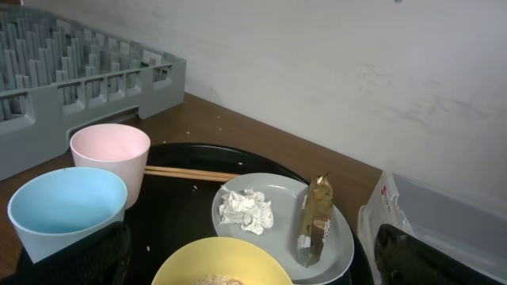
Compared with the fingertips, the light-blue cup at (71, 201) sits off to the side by 6.3 inches to the left.
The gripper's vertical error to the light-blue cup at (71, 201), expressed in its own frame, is 2.8 inches down.
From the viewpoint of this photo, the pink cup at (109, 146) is 11.9 inches away.
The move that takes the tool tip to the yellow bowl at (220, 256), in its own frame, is 1.2 inches to the left, 5.0 inches down and 4.0 inches forward.
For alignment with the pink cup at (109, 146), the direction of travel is left.
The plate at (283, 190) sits 16.0 inches from the camera.
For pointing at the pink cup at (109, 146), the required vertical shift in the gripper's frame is down.
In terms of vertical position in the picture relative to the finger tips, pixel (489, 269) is further down.
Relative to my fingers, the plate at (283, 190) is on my right.
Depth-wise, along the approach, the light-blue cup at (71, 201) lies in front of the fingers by 4.3 inches.
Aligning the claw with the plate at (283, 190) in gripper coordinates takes 2.0 inches to the right and 6.6 inches down.
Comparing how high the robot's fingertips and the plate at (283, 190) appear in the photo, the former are lower.
